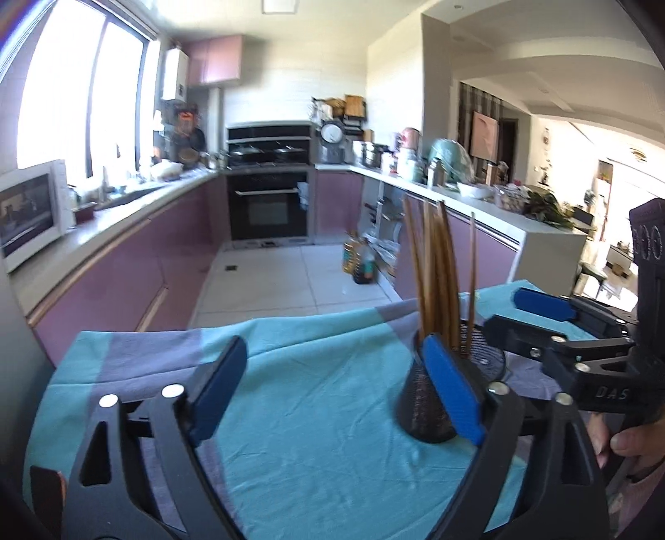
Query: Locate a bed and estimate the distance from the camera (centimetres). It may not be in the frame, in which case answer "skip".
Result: skip
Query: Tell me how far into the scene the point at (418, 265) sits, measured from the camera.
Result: 24 centimeters.
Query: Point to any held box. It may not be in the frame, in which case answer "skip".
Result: skip
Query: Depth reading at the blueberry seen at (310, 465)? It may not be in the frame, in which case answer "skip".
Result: skip
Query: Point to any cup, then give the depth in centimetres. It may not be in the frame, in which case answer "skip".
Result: (428, 399), 20 centimeters
